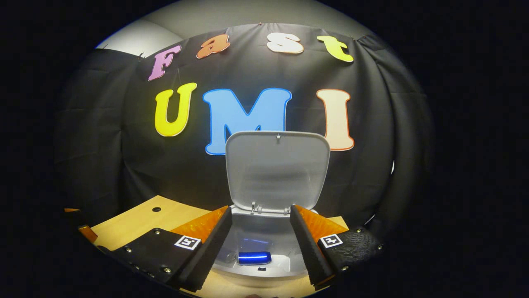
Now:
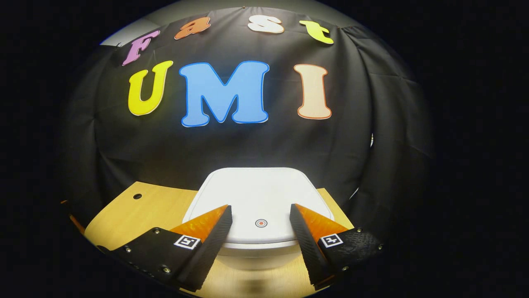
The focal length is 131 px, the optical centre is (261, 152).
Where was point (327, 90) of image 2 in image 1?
[351, 117]
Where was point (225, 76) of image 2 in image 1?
[248, 105]
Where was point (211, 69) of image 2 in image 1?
[234, 96]
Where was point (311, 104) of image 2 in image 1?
[334, 134]
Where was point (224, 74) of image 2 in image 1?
[247, 102]
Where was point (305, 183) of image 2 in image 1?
hidden
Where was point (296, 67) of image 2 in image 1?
[318, 93]
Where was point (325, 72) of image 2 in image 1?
[348, 97]
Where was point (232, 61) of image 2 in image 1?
[254, 87]
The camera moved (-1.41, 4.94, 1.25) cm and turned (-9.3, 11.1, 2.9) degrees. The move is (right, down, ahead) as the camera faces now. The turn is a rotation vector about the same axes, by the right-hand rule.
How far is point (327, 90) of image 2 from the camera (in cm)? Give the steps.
Same point in image 1: (351, 117)
Lens distortion: too large to triangulate
Estimated depth ≈ 45.9 cm
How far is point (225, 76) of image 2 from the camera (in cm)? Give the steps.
Same point in image 1: (248, 105)
Lens distortion: too large to triangulate
Estimated depth ≈ 40.0 cm
